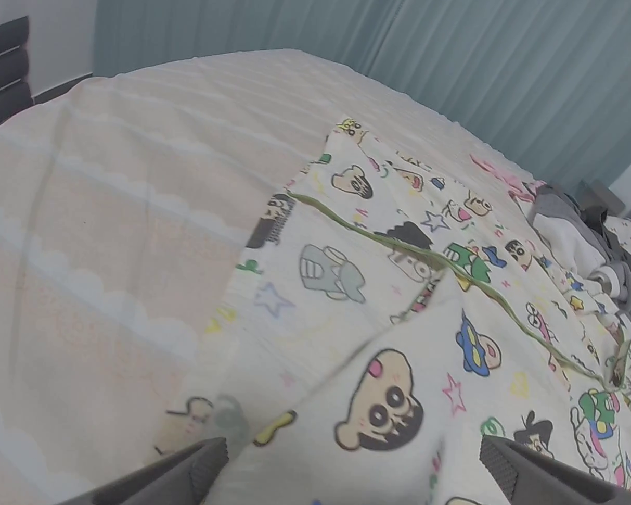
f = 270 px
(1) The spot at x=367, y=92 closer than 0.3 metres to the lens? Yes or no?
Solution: No.
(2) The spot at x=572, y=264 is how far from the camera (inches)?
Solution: 13.9 inches.
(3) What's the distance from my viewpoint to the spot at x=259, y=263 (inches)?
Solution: 6.0 inches.
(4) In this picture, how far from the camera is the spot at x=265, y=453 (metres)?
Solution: 0.081 metres.
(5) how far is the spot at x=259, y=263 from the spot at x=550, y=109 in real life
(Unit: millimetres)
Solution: 1790 millimetres.
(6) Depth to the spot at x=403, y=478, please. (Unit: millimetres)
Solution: 81 millimetres.
